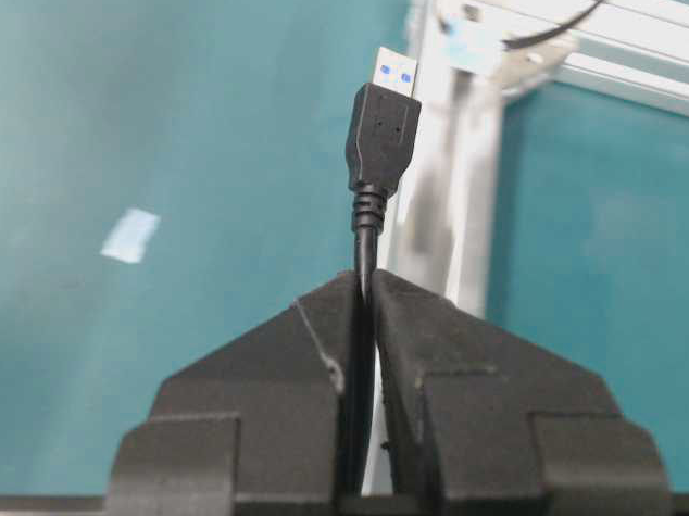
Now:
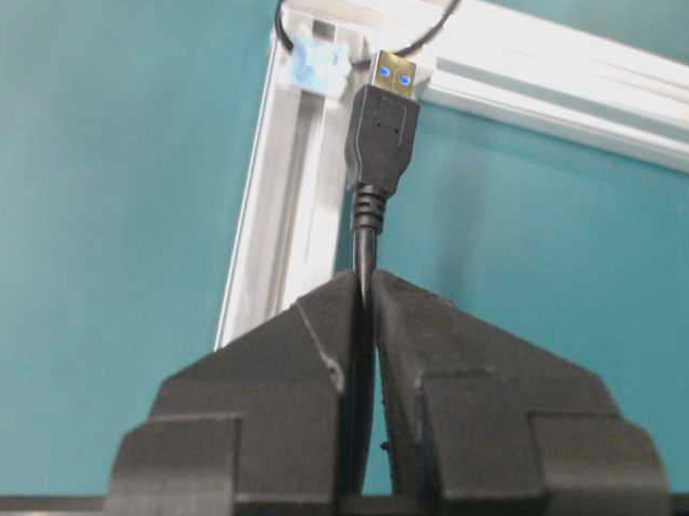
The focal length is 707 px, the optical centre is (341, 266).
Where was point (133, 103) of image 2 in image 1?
[283, 88]
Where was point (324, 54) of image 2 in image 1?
[472, 34]
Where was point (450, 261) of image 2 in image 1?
[592, 241]
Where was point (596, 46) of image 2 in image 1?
out of view
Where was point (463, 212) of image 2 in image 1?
[603, 193]
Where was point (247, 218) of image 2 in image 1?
[406, 194]
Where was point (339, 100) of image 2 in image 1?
[489, 80]
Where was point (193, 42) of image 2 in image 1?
[337, 29]
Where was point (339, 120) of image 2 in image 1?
[489, 99]
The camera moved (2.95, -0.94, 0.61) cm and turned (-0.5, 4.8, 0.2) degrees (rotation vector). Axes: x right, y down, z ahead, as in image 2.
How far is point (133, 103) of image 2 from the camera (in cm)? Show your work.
Match in image 1: (283, 88)
Lens distortion: small
Corrected for the turn = (283, 88) rotated by (0.5, -4.8, -0.2) degrees = (222, 80)
Shift in x = 222 − 133 = 89 px
Pixels from centre = 222 − 341 = -119 px
Depth = (focal length × move right − pixels from centre × move ahead) / shift = (707 × 2.95 − (-119) × 0.61) / 89 = (2085.65 − (-72.59)) / 89 = 2158.24 / 89 = 24.2 cm
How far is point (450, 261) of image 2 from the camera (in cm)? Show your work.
Match in image 1: (592, 241)
Lens distortion: small
Corrected for the turn = (592, 241) rotated by (0.5, -4.8, -0.2) degrees = (527, 235)
Shift in x = 527 − 450 = 77 px
Pixels from centre = 527 − 341 = 186 px
Depth = (focal length × move right − pixels from centre × move ahead) / shift = (707 × 2.95 − 186 × 0.61) / 77 = (2085.65 − 113.46) / 77 = 1972.19 / 77 = 25.6 cm
